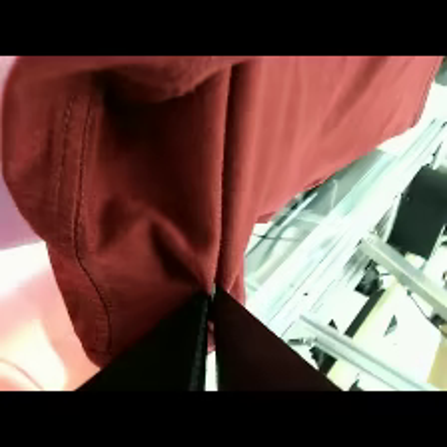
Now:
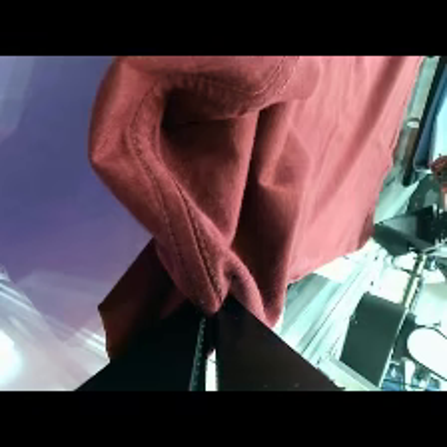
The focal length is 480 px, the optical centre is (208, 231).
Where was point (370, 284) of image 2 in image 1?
[432, 155]
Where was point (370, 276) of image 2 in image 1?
[434, 145]
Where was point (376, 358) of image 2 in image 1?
[427, 233]
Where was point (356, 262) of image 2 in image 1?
[411, 138]
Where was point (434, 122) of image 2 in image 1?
out of view
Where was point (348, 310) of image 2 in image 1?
[399, 187]
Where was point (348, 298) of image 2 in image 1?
[400, 176]
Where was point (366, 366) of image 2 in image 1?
[417, 240]
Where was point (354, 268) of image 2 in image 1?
[408, 145]
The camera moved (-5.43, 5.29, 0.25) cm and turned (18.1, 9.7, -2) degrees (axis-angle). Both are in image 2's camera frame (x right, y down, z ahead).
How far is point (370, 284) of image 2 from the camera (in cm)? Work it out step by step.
Same point in image 1: (432, 155)
Lens distortion: small
With the camera's turn undone = (432, 155) rotated by (-18.1, -9.7, 2) degrees = (339, 314)
Shift in x = 339 − 370 = -31 px
Pixels from centre = 339 − 208 = 131 px
Depth = (focal length × move right − pixels from centre × move ahead) / shift = (480 × (-5.43) − 131 × 0.25) / (-31) = (-2606.4 − 32.75) / (-31) = -2639.15 / (-31) = 85.1 cm
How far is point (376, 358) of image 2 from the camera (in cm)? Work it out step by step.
Same point in image 1: (427, 233)
Lens distortion: small
With the camera's turn undone = (427, 233) rotated by (-18.1, -9.7, 2) degrees = (341, 392)
Shift in x = 341 − 376 = -35 px
Pixels from centre = 341 − 208 = 133 px
Depth = (focal length × move right − pixels from centre × move ahead) / shift = (480 × (-5.43) − 133 × 0.25) / (-35) = (-2606.4 − 33.25) / (-35) = -2639.65 / (-35) = 75.4 cm
